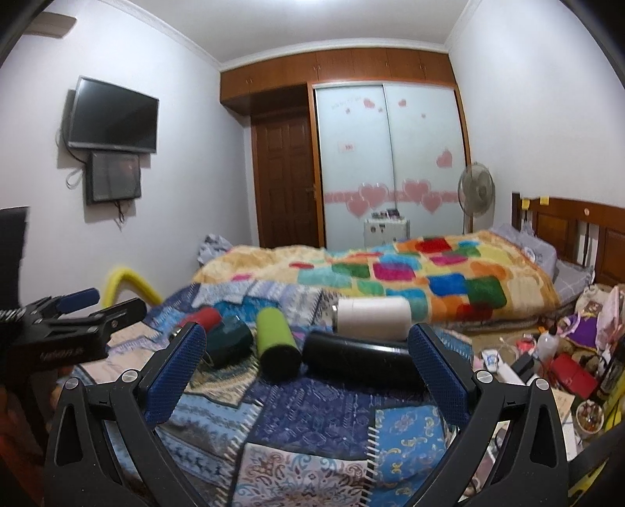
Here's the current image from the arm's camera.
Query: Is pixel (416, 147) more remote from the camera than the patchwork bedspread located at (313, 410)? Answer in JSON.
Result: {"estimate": true}
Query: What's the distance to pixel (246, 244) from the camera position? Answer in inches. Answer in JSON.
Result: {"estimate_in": 116.9}
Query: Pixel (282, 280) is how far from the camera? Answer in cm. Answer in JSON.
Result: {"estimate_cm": 78.7}
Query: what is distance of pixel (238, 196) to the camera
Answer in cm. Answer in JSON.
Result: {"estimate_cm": 276.2}
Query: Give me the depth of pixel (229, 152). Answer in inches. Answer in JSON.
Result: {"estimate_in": 98.6}
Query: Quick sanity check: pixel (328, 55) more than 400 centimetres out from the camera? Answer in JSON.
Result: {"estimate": false}
